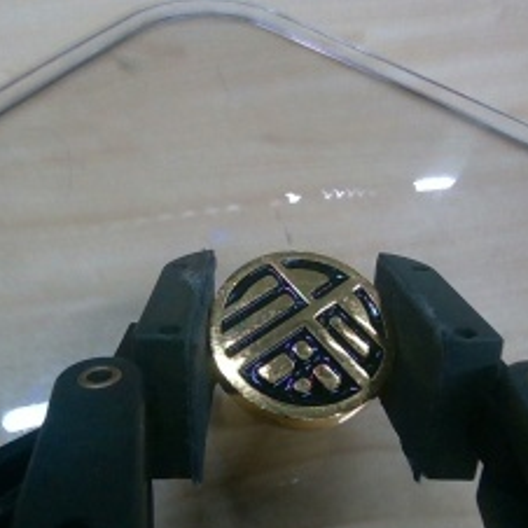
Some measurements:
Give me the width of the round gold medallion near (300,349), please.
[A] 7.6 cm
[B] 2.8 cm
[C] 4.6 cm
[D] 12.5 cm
B
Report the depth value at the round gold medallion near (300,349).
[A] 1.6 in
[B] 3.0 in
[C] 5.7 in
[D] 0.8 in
B
